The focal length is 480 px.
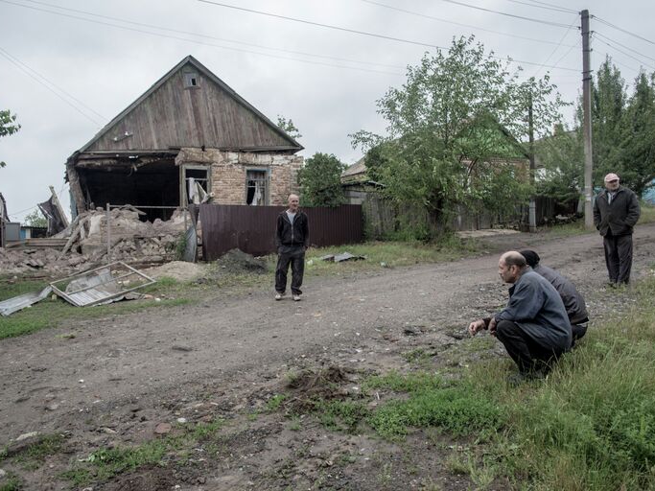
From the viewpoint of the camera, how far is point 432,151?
14.3 m

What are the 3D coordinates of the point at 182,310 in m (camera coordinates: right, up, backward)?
(-2.41, -1.08, -8.02)

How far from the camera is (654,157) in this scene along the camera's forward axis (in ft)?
64.1

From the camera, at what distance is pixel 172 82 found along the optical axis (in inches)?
717

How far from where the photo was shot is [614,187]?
7345 mm

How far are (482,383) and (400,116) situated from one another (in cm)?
1216

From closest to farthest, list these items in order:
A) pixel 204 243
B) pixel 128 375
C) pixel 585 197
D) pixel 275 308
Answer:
1. pixel 128 375
2. pixel 275 308
3. pixel 204 243
4. pixel 585 197

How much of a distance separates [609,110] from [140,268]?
1929 centimetres

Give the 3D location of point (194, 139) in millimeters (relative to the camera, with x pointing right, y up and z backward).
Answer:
(-4987, 3965, -17993)

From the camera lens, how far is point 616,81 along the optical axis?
2025 cm

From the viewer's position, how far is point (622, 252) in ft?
24.2

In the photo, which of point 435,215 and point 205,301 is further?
point 435,215

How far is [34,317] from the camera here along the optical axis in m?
7.68

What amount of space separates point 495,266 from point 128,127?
13738 millimetres

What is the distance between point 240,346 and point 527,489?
372cm

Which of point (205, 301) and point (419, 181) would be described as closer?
point (205, 301)

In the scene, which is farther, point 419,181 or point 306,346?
point 419,181

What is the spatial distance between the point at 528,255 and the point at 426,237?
1155cm

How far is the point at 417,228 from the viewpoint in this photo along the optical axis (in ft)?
52.6

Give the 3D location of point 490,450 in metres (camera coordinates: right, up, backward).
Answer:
(1.04, -1.31, -3.07)

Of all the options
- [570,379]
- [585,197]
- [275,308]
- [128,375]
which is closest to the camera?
[570,379]

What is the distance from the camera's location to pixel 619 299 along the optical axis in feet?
22.2

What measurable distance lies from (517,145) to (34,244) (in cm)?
1598
